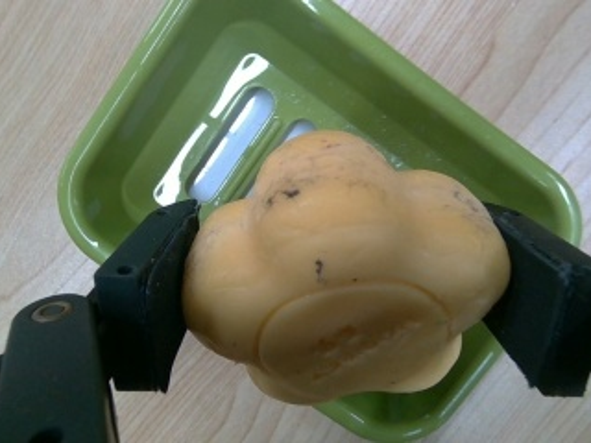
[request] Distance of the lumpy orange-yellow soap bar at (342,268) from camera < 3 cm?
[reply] no
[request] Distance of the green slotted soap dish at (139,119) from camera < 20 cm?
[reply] yes
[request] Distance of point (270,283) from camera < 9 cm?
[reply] yes
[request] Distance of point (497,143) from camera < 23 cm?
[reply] yes
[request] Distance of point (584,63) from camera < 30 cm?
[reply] yes
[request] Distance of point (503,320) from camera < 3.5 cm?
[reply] no
